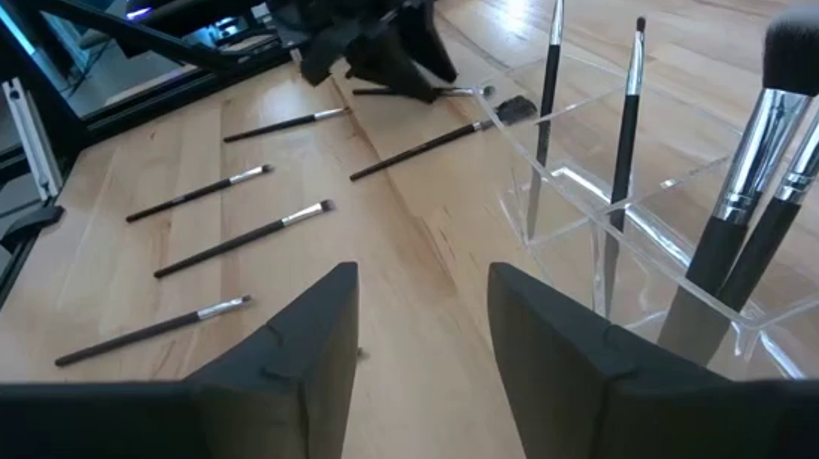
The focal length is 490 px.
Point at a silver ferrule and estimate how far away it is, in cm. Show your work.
Position in the image: (780, 106)
Edges: (724, 219), (788, 93)
Size in the image = √((788 - 724)² + (219 - 93)²) = 141 px
Physical size ≈ 4.6 cm
Depth = focal length · physical size / size in the image = 490 · 4.6 / 141 = 16.0 cm
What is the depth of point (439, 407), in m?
0.219
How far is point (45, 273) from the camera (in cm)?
41.5
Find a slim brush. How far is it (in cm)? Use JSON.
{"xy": [552, 64], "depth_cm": 26.6}
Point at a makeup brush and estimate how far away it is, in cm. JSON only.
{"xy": [515, 109], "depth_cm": 38.4}
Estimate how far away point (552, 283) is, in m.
0.251
